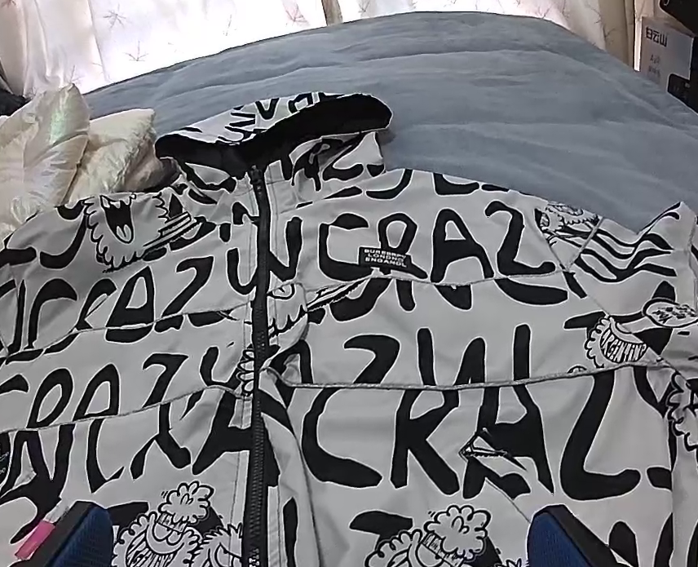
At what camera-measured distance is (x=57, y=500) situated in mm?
340

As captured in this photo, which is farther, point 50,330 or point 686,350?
point 50,330

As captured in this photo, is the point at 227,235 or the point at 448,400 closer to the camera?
the point at 448,400

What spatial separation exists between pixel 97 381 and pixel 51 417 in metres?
0.061

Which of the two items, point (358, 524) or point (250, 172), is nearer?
point (358, 524)

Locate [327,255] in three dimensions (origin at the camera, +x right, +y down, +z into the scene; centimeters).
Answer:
(-2.3, -3.0, 55.4)

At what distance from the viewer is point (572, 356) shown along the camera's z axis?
376mm

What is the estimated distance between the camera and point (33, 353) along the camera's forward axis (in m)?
0.506

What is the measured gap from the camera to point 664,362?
0.350 meters

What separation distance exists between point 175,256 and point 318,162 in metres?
0.266

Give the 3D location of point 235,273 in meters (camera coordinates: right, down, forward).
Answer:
(-0.125, -0.012, 0.551)

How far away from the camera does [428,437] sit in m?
0.344

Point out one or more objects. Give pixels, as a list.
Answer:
- zipper (254,463)

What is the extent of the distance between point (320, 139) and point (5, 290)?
506 millimetres

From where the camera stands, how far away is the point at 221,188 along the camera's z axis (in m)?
0.697

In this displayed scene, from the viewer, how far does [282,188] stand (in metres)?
0.695

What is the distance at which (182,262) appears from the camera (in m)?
0.585

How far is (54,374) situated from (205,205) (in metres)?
0.308
